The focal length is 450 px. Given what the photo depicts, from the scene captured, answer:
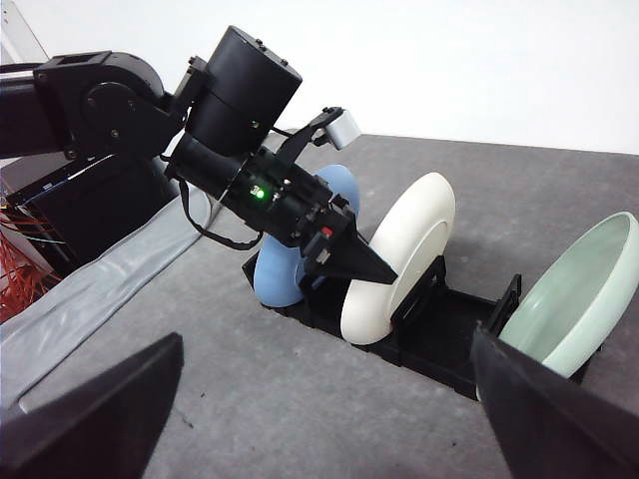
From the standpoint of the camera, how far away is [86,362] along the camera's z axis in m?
0.649

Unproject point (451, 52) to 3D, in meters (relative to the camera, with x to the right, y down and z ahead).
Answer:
(0.205, -0.308, 0.752)

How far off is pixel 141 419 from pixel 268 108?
0.259 meters

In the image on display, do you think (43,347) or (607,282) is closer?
(607,282)

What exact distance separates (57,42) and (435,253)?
1711mm

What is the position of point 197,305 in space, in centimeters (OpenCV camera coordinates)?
(-19.8, 10.2, 68.3)

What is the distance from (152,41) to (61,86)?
1087 mm

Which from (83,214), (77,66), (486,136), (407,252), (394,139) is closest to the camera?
(77,66)

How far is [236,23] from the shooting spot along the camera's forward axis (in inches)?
39.74

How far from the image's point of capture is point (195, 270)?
2.478ft

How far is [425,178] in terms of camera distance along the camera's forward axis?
0.424 meters

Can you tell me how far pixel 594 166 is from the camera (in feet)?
2.203

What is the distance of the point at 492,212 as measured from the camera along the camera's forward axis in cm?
65.8

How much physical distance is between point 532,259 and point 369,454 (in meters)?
0.310

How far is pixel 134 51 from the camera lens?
1.334 metres

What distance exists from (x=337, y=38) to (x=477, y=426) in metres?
0.730

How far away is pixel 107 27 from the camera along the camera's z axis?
134.0 centimetres

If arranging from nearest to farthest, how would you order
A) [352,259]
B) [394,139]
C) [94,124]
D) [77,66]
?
[77,66]
[94,124]
[352,259]
[394,139]

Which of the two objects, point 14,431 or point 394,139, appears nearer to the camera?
point 14,431

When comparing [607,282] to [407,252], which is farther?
[407,252]

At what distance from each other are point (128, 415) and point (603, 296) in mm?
298

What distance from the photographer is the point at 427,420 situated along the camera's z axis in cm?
44.0

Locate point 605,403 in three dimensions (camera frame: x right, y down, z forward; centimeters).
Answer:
(5.3, 3.2, 8.6)
